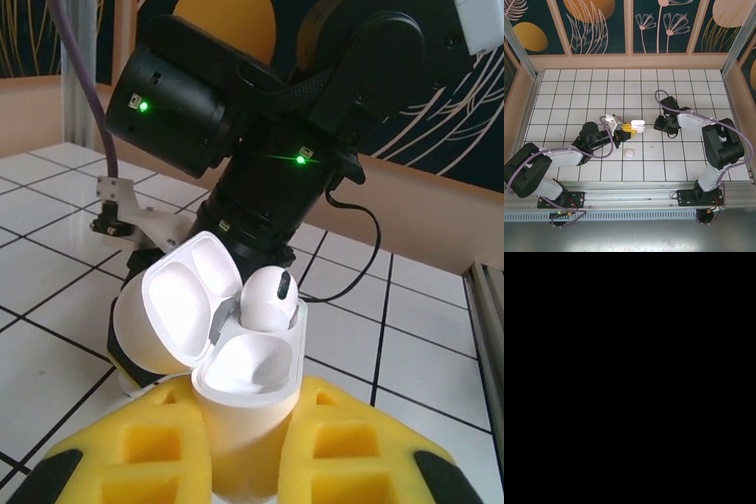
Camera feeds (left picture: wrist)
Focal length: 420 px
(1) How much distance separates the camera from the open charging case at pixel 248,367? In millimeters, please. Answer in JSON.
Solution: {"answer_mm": 87}
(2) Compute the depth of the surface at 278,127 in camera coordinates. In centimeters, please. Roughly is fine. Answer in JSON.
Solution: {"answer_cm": 22}
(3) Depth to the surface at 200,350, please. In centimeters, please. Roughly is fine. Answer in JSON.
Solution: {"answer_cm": 8}
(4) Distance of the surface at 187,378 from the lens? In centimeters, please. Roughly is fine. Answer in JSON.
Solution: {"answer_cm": 8}
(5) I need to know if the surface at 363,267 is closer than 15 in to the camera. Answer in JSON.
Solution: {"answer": false}
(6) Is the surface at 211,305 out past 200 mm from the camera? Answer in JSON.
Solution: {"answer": false}
